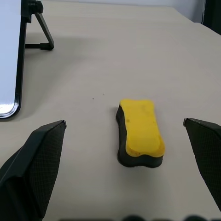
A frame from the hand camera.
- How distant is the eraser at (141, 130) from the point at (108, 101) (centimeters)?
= 7.3
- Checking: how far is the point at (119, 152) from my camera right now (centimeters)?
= 15.7
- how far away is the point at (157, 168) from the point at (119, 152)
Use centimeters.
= 3.6
